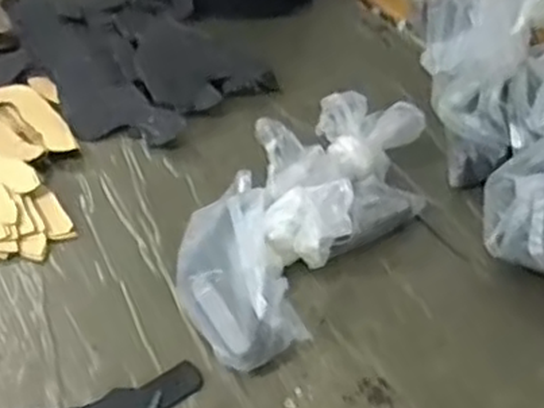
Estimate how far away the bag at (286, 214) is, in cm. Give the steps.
Endpoints: (411, 103), (203, 338)
Physical size ≈ 26.8 cm
Size in pixels = √((411 - 203)² + (338 - 103)²) = 314 px
Focal length ≈ 780 px
Depth = focal length × physical size / size in pixels = 780 × 26.8 / 314 = 66.6 cm
